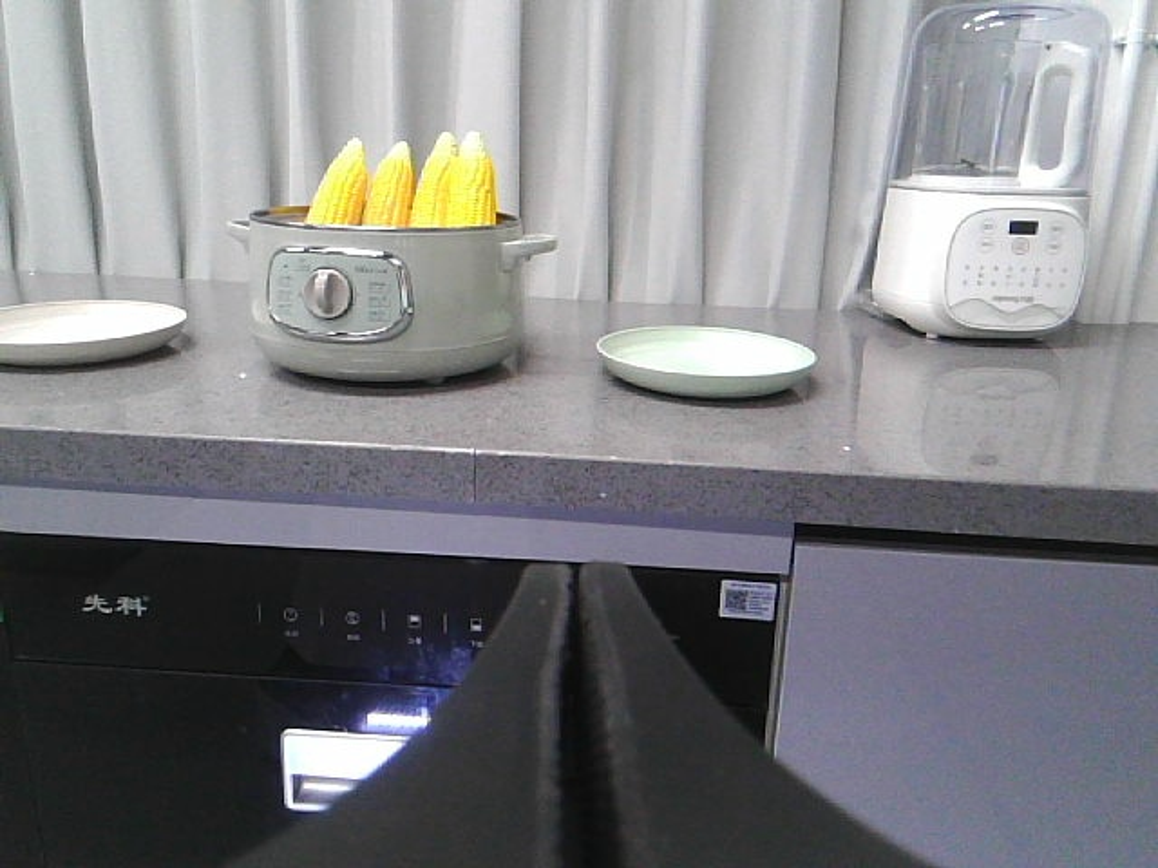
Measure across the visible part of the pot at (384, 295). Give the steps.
True size ~ 22.8 cm
Edges: (251, 290), (520, 302)
Apparent size = sqrt((520 - 251)**2 + (302 - 290)**2) = 269 px
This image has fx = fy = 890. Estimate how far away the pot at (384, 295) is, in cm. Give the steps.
Depth = focal length * true size / apparent size = 890 * 22.8 / 269 = 75.4 cm
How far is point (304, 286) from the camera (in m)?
0.714
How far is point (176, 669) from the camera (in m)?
0.705
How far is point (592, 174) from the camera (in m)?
1.176
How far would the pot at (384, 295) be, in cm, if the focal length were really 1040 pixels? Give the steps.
Depth = focal length * true size / apparent size = 1040 * 22.8 / 269 = 88.1 cm
